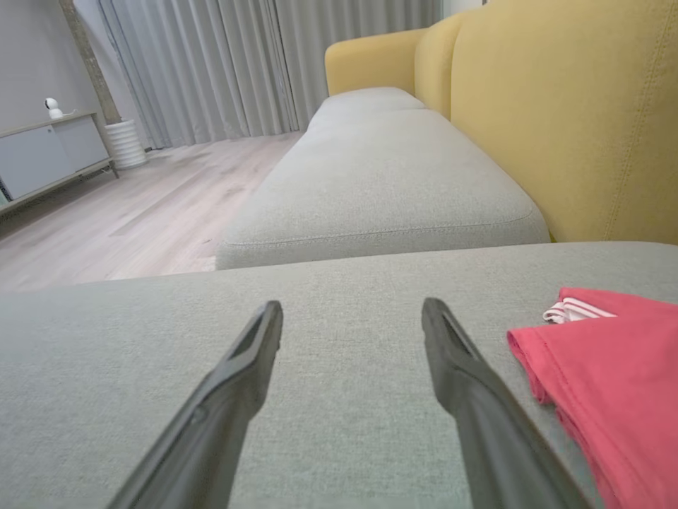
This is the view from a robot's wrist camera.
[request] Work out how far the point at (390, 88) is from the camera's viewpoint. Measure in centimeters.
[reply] 239.9 cm
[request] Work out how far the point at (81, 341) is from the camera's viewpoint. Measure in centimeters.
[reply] 31.2 cm
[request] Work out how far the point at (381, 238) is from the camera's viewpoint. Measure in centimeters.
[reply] 53.8 cm
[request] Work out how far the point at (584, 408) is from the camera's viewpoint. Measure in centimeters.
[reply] 16.7 cm
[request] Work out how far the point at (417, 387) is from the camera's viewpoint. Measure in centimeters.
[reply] 21.3 cm
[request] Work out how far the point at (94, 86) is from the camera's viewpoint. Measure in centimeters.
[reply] 290.6 cm
